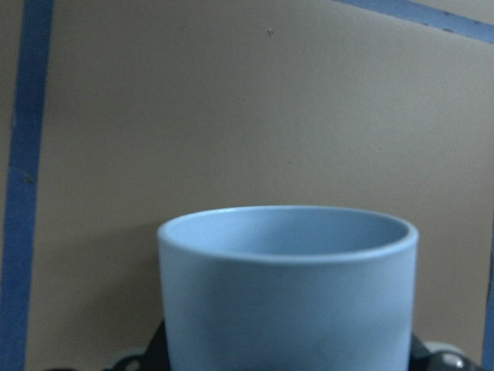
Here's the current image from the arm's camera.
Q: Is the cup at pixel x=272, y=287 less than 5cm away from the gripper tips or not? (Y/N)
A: N
